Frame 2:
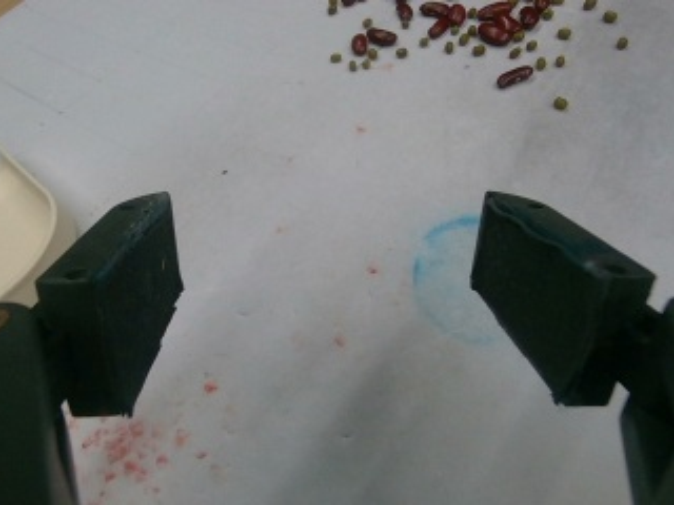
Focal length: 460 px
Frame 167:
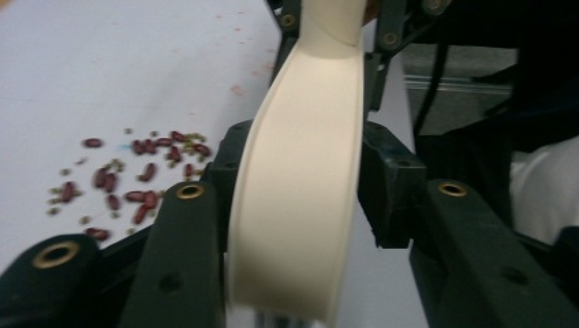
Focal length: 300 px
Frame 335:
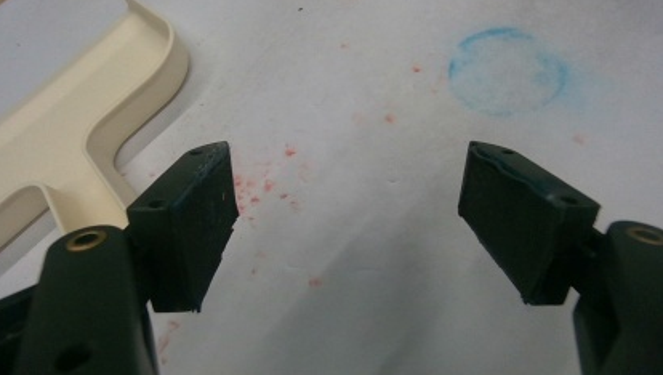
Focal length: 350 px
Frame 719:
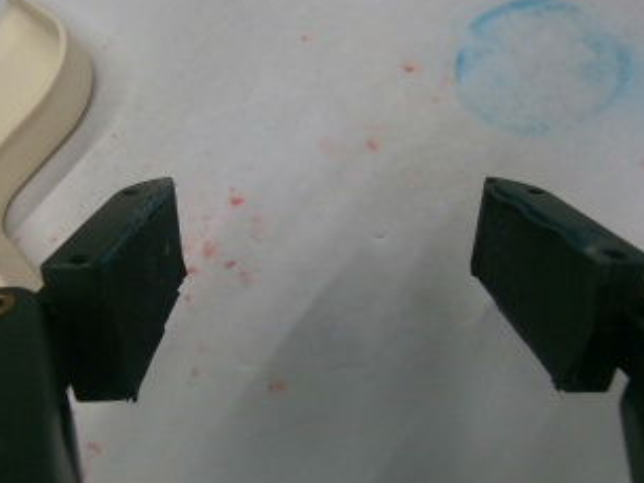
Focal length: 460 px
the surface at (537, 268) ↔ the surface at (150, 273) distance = 7.3cm.
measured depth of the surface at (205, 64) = 17.1cm.
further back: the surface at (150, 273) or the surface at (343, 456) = The surface at (343, 456).
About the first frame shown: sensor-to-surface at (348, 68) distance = 22.8cm.
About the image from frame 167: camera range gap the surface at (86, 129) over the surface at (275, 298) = 17.8cm.
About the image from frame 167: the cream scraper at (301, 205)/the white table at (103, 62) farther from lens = The white table.
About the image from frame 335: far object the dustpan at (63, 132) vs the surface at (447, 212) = The dustpan at (63, 132).
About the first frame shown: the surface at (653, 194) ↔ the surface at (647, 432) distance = 12.5cm.
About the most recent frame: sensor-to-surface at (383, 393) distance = 11.4cm.
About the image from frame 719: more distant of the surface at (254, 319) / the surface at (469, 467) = The surface at (254, 319).
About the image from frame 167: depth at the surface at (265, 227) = 7.3cm.
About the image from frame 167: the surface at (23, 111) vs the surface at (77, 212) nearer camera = The surface at (77, 212).
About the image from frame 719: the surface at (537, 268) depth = 8.3cm.
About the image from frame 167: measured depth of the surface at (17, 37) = 34.4cm.
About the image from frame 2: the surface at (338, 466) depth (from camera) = 13.3cm.
